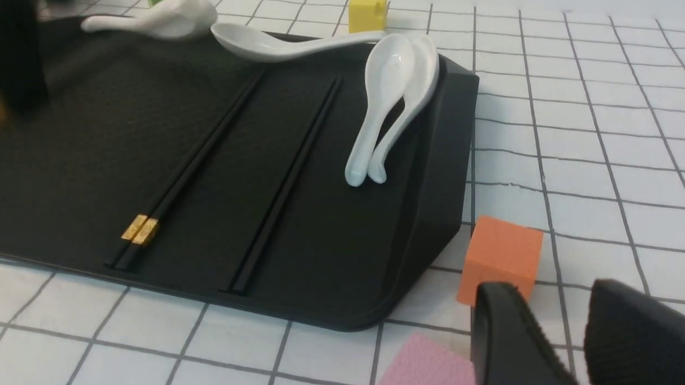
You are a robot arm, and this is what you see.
camera range to the point at (x=171, y=16):
49 cm
direct distance the point at (x=198, y=43)–the point at (x=143, y=118):
14 cm
more distant of the point at (x=137, y=157) / the point at (x=318, y=27):
the point at (x=318, y=27)
